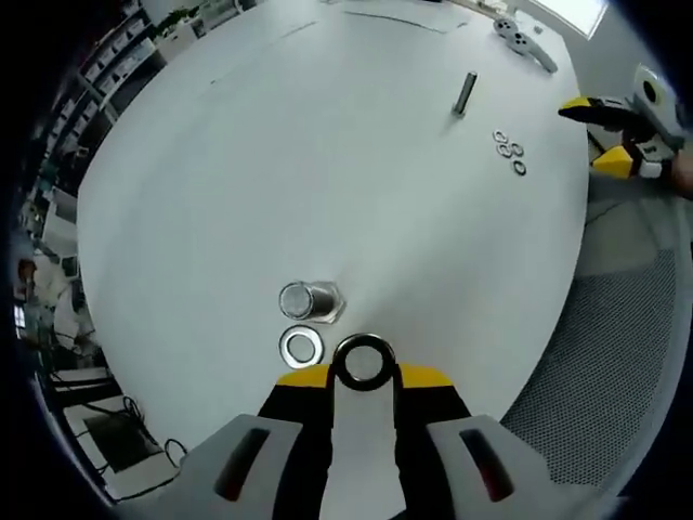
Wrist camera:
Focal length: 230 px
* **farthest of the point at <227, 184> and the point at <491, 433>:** the point at <227, 184>
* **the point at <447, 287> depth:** 6.9 inches
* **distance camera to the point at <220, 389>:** 6.7 inches
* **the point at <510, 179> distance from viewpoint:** 7.3 inches
